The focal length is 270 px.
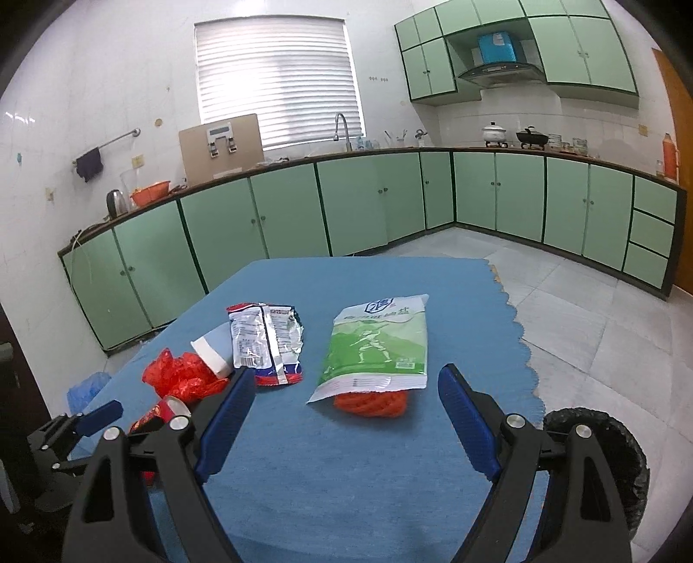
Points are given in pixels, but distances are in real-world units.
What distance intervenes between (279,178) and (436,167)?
1.40 metres

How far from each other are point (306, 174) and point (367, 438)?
1.63 metres

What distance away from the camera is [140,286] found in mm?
1238

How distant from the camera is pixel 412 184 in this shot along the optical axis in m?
1.97

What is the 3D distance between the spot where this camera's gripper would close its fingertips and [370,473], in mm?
106

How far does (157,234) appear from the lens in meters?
1.21

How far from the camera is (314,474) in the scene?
0.17 m

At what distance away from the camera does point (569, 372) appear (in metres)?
0.71

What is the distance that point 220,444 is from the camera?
0.236 ft

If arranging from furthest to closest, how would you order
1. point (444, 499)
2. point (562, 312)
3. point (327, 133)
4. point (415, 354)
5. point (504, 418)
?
point (327, 133), point (562, 312), point (415, 354), point (444, 499), point (504, 418)

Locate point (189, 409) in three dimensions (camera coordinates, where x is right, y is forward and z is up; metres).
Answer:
(-0.172, 0.235, -0.124)

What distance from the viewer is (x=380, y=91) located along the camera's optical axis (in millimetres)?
2064

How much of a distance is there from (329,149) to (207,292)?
154.1 centimetres

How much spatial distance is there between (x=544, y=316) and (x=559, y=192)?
1085mm

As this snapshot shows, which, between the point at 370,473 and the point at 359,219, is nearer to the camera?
the point at 370,473

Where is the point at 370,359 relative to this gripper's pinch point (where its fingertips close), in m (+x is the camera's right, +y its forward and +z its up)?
(0.019, 0.092, -0.017)

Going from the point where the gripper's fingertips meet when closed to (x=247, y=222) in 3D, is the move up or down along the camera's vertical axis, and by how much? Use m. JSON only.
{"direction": "up", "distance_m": 0.475}

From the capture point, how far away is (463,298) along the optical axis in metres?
0.35

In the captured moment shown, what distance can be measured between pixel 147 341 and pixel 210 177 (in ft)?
3.72

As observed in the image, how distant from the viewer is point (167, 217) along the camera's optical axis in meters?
1.21

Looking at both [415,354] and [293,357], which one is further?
[293,357]

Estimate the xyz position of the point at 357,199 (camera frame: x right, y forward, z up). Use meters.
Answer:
(0.079, 1.785, 0.675)

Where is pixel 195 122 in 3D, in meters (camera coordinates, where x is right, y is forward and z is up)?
(-1.124, 1.429, 1.289)

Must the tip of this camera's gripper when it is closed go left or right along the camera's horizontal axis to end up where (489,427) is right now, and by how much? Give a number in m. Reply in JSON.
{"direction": "right", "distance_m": 0.045}

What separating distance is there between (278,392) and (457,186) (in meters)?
2.49

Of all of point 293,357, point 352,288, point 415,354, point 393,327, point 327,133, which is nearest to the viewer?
point 415,354

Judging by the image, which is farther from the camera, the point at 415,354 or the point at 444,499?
the point at 415,354
